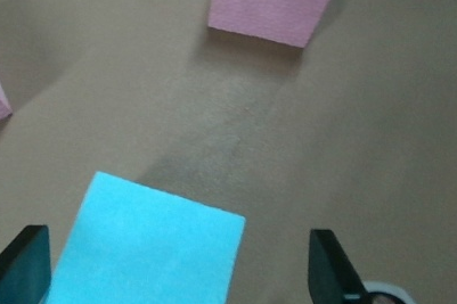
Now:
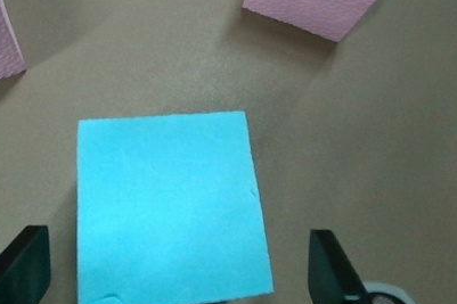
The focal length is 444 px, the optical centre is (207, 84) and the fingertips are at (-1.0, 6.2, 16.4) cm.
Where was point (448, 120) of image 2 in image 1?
[419, 109]
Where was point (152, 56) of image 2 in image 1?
[126, 84]
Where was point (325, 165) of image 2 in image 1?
[299, 167]
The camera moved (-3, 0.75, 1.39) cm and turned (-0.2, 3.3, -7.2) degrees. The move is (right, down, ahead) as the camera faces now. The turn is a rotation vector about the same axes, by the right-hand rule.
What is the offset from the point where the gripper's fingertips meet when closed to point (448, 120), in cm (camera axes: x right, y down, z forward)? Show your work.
Match in image 1: (419, 109)
Lens distortion: small
Without the rotation = (419, 109) rotated by (0.2, -3.3, 7.2) degrees = (384, 131)
Parallax in x = 384 - 448 = -64 px
Pixels from centre = 384 - 207 = 177 px
Depth = (focal length × move right - pixels from centre × move ahead) / parallax = (444 × (-3) - 177 × 1.39) / (-64) = (-1332 - 246.03) / (-64) = -1578.03 / (-64) = 24.7 cm
Right of the camera ≈ 13.6 cm
Down from the camera ≈ 2.0 cm
Offset = (right, down, depth) - fingertips = (13.6, 2.0, 24.7) - (-1.0, 6.2, 16.4) = (14.6, -4.2, 8.3) cm
Would the fingertips close on that exact spot? no
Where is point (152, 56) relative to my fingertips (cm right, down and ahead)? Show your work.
Match in image 1: (126, 84)
Lens distortion: small
Without the rotation = (126, 84) rotated by (0.2, -3.3, 7.2) degrees = (100, 71)
Parallax in x = 100 - 152 = -52 px
Pixels from centre = 100 - 207 = -107 px
Depth = (focal length × move right - pixels from centre × move ahead) / parallax = (444 × (-3) - (-107) × 1.39) / (-52) = (-1332 - (-148.73)) / (-52) = -1183.27 / (-52) = 22.8 cm
Right of the camera = (x - centre x) × depth / focal length = (152 - 207) × 22.8 / 444 = -2.8 cm
Down from the camera = (y - centre y) × depth / focal length = (56 - 84) × 22.8 / 444 = -1.4 cm
Offset = (right, down, depth) - fingertips = (-2.8, -1.4, 22.8) - (-1.0, 6.2, 16.4) = (-1.8, -7.6, 6.4) cm
Would the fingertips close on that exact spot? no
